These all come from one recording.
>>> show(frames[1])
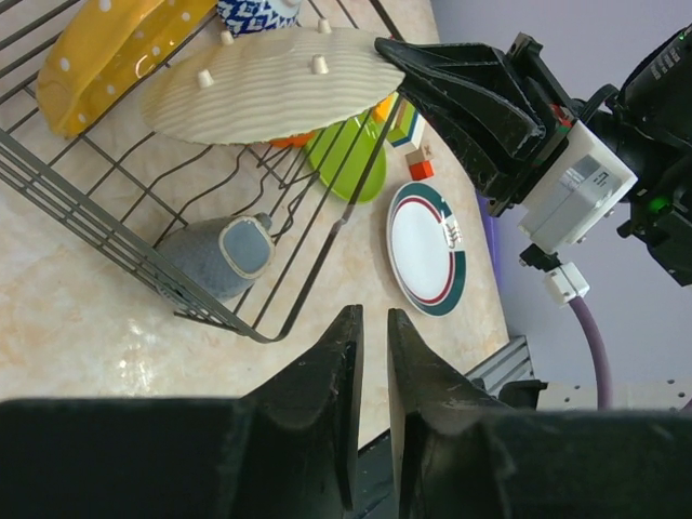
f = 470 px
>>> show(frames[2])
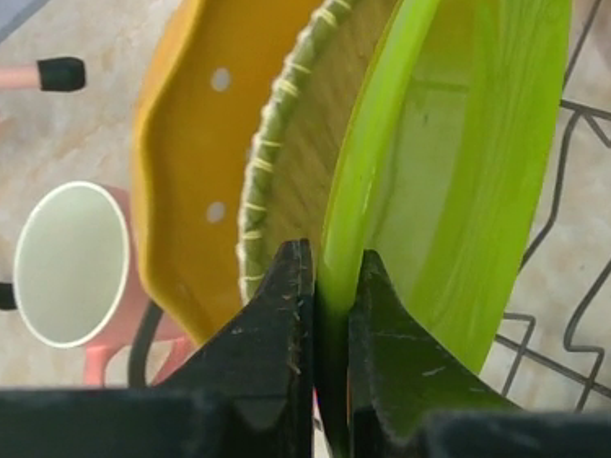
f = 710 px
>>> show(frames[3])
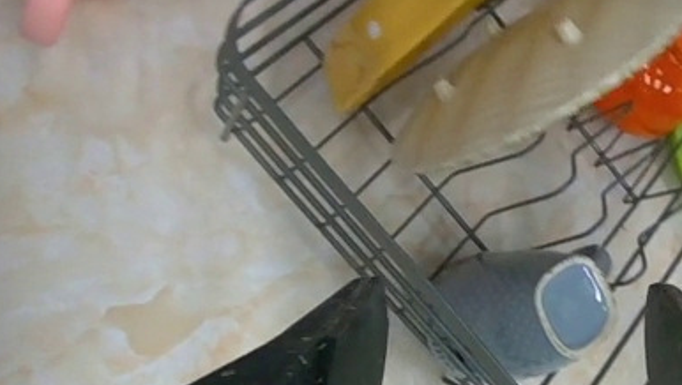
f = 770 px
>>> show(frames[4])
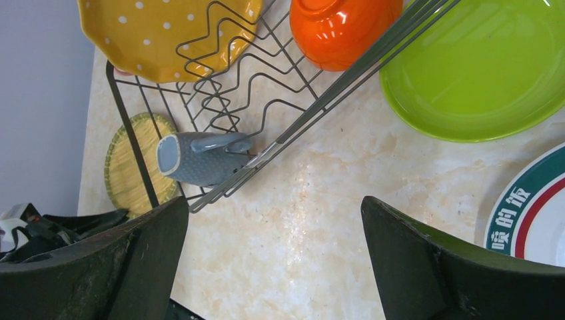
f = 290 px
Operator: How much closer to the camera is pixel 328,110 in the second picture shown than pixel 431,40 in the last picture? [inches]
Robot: 2.0 in
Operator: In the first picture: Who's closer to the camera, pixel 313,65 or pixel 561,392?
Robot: pixel 313,65
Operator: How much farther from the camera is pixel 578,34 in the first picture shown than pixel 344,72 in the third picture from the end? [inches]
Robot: 22.0 in
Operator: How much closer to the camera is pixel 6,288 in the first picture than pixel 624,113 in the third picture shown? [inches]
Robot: 5.1 in
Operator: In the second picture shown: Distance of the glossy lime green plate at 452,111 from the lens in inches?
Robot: 7.2 in
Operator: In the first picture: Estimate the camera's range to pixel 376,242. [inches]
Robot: 24.7 in
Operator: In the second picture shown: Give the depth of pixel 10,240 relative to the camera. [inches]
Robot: 21.4 in
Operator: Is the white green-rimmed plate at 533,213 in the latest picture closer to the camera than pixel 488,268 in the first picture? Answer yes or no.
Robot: yes
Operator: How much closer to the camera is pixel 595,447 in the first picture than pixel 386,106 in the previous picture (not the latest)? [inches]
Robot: 16.0 in
